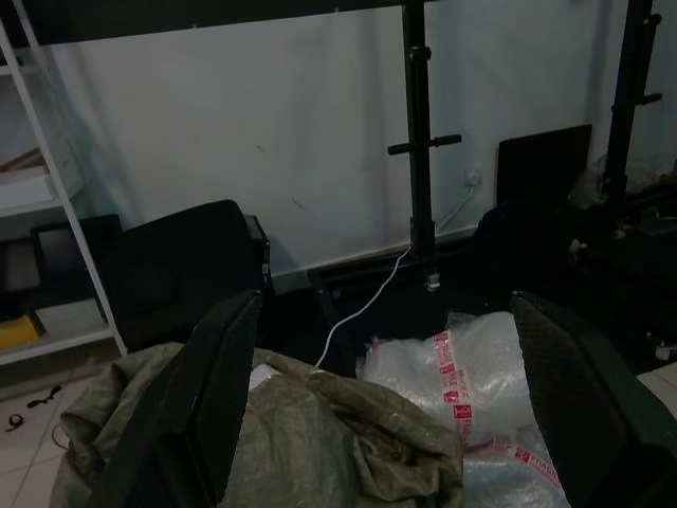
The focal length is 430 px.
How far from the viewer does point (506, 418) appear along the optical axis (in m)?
0.85

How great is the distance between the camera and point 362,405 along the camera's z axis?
2.259 feet

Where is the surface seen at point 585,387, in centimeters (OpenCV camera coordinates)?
(4.4, 2.5, 7.7)

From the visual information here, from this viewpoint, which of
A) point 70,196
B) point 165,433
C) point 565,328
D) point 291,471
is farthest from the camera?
point 70,196

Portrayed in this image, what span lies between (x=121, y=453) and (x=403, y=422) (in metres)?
0.66

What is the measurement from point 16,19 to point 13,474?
1.20 meters

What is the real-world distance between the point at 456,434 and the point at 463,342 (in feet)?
1.13

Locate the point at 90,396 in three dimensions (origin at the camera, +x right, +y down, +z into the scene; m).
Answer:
(-0.364, 0.212, 0.618)

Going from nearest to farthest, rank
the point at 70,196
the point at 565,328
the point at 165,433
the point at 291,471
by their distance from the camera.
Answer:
the point at 165,433 < the point at 565,328 < the point at 291,471 < the point at 70,196

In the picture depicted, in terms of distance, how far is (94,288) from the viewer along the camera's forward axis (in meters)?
1.28

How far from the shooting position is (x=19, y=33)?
1.19 meters

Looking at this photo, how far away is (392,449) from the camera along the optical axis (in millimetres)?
662

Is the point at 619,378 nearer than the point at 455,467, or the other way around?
the point at 619,378

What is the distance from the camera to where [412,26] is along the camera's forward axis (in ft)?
4.26

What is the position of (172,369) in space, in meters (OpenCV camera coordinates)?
(-0.030, 0.022, 0.077)

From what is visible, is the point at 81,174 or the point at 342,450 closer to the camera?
the point at 342,450

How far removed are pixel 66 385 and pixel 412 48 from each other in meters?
1.53

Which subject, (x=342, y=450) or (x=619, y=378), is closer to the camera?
(x=619, y=378)

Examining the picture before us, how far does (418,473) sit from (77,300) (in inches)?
43.62

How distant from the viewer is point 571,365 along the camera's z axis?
0.271ft

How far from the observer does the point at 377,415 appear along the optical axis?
2.229 ft

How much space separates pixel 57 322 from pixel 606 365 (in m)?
1.50

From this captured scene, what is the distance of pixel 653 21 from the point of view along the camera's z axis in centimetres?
147.7
